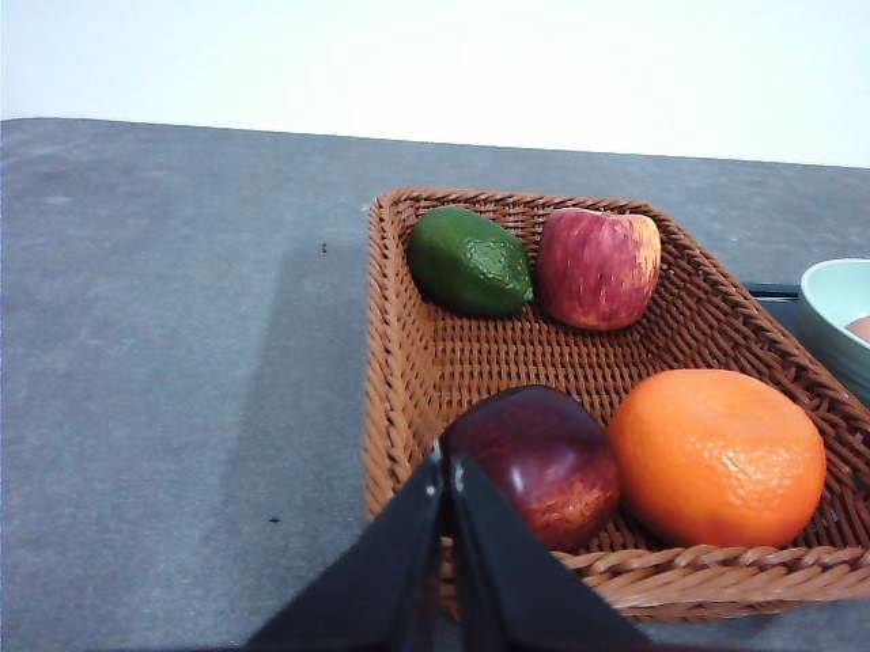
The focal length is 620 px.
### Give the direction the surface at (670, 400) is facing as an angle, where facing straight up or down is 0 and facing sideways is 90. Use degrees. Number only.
20

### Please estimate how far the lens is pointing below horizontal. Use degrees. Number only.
33

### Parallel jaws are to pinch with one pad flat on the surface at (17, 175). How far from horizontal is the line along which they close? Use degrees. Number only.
90

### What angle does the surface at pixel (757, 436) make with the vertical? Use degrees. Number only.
77

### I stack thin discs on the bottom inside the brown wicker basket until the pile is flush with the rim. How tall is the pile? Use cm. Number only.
5.6

